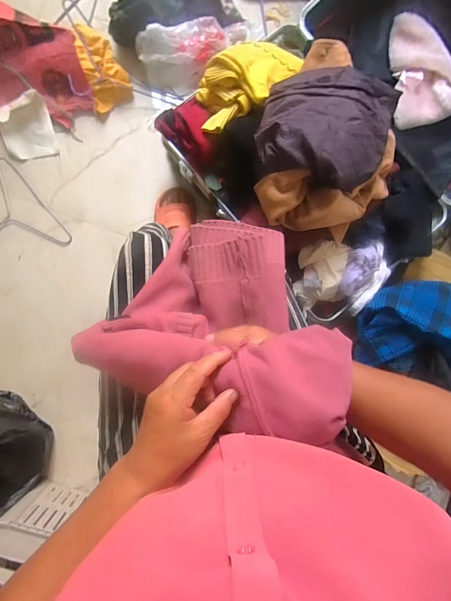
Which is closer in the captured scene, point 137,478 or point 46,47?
point 137,478

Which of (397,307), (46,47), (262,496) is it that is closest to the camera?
(262,496)

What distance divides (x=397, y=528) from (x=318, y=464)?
0.069 meters

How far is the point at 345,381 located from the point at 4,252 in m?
0.921

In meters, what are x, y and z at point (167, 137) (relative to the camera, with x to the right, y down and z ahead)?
(-0.132, -0.373, 0.730)

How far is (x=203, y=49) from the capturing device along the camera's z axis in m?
0.845

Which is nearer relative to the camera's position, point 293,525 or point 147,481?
point 293,525

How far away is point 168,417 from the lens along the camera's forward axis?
28.0 centimetres

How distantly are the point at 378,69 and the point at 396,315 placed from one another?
737 mm

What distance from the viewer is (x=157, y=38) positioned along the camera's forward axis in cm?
82.4

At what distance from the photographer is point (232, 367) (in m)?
0.320

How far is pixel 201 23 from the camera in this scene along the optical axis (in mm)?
835

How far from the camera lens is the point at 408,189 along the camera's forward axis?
76.0 centimetres

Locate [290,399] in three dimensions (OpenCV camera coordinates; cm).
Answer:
(6.1, 9.3, 30.1)

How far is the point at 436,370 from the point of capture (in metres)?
0.673

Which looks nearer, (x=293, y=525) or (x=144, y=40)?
(x=293, y=525)

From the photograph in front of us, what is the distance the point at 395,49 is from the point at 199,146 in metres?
0.648

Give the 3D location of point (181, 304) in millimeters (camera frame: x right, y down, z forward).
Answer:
(-60, 5, 434)

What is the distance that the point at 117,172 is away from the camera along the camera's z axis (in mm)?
894

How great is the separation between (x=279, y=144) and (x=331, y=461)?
0.515 m

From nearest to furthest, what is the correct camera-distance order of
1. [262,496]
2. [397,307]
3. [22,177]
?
[262,496]
[397,307]
[22,177]

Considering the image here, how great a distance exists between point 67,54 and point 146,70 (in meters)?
0.198

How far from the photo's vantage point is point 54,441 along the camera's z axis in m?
0.849
